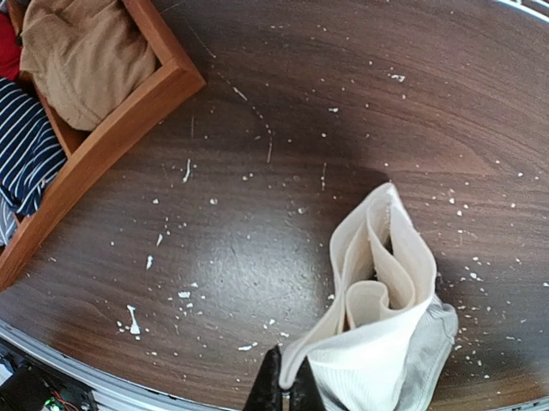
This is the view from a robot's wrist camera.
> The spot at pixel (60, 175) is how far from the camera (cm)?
14 cm.
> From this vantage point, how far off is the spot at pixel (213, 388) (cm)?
24 cm.
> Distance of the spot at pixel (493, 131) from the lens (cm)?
17 cm.
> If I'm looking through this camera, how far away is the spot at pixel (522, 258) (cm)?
19 cm.
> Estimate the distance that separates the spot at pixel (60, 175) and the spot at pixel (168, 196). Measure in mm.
78 mm.
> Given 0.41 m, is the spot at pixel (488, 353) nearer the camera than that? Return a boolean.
True
